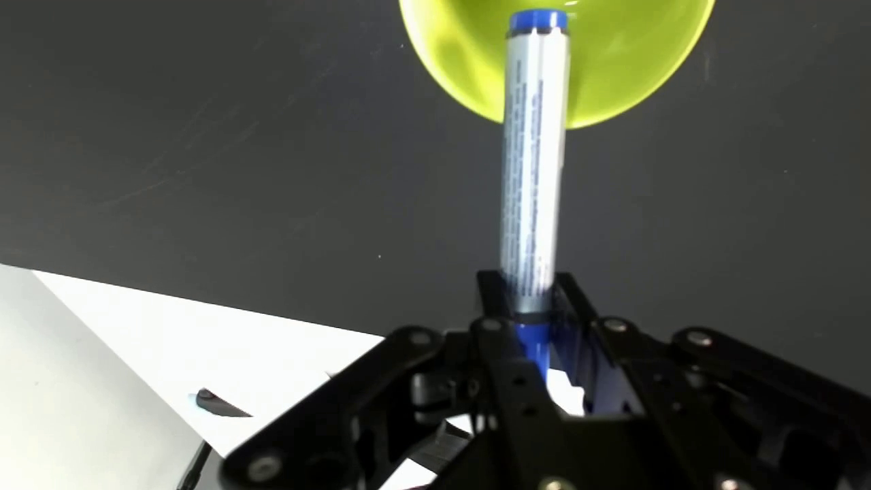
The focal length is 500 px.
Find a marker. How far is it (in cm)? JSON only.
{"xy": [536, 62], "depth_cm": 13.7}
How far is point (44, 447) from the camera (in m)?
1.194
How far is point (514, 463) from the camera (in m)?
0.074
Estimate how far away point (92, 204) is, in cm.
45.3
